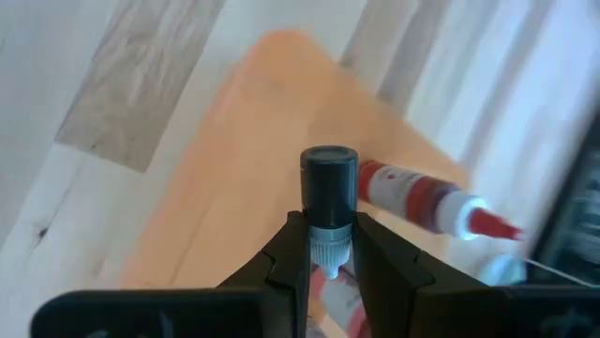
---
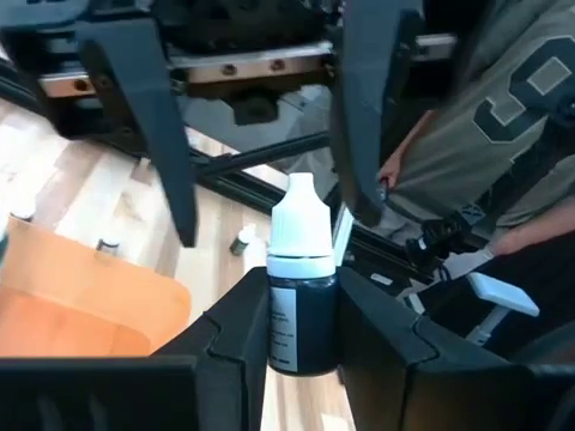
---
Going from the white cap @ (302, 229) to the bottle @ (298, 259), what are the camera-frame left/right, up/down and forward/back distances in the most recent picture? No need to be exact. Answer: left: 1 mm, then down: 7 mm, then back: 1 mm
